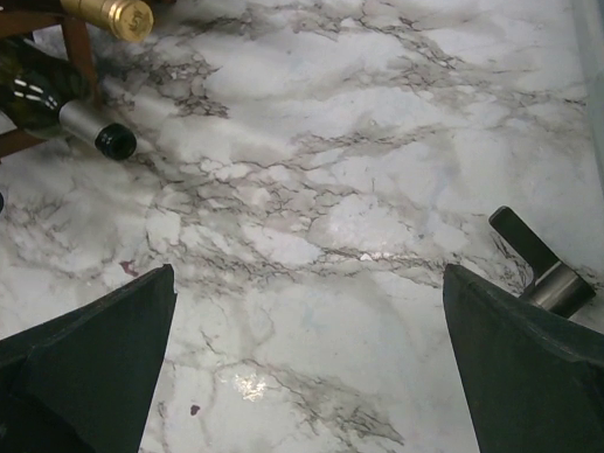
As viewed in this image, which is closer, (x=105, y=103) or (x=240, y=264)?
(x=240, y=264)

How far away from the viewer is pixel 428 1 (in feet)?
1.219

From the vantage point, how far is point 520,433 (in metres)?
0.088

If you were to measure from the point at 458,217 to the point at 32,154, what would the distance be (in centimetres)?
48.2

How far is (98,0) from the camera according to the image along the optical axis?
29.8 centimetres

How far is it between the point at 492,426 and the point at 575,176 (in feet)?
0.826

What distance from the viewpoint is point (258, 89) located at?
1.391 feet

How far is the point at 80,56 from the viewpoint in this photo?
445 millimetres

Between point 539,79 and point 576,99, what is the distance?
0.030 metres

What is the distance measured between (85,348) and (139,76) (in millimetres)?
456

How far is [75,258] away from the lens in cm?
47.4

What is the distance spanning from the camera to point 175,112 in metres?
0.460

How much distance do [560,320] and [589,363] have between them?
28 mm

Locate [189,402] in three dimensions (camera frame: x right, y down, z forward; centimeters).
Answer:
(-9.2, 14.5, 38.3)

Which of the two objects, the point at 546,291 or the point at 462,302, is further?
the point at 546,291

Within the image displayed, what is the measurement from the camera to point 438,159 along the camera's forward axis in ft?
1.114

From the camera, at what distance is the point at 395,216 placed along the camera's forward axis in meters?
0.344

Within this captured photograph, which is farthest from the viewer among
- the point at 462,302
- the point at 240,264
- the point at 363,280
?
the point at 240,264

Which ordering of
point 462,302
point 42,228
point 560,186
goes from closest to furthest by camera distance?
point 462,302 → point 560,186 → point 42,228

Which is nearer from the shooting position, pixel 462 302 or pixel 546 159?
pixel 462 302

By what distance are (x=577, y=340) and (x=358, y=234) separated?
0.273m

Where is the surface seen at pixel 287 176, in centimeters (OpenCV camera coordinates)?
(-1.2, -4.2, 39.0)

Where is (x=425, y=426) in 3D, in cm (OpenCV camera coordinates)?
(8.3, 13.4, 30.4)
